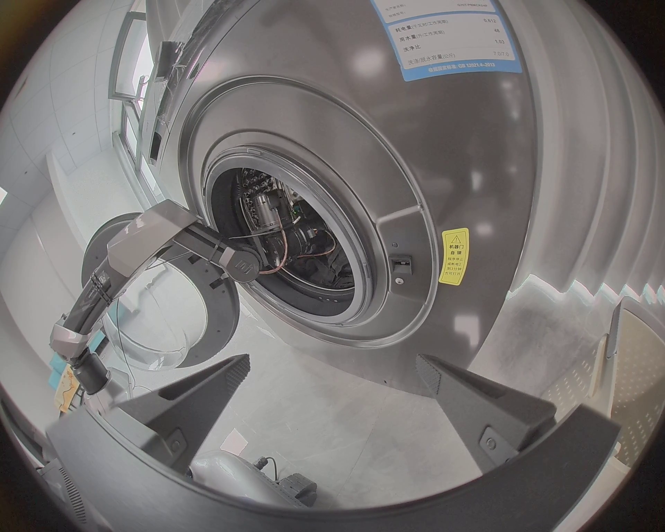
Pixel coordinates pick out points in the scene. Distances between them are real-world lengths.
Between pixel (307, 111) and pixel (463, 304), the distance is 0.206 m.
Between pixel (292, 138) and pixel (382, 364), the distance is 0.394 m.
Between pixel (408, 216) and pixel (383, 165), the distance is 0.041 m.
